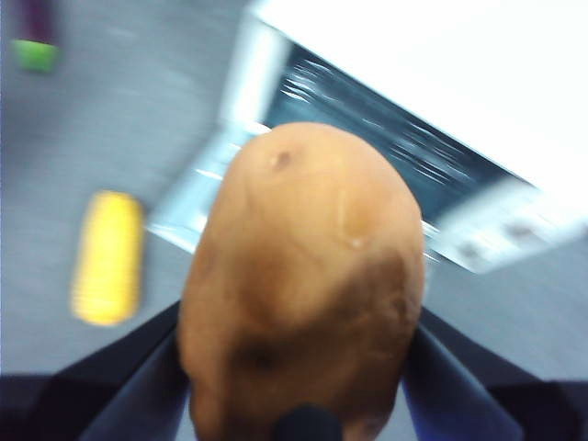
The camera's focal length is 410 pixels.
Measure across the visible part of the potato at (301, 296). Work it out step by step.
Real size ≈ 6.1 cm
Opposite edges: (301, 122), (301, 404)
Apparent size = 404 - 122 = 282 px
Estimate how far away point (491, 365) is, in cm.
8.7
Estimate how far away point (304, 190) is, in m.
0.084
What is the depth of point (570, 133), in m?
0.410
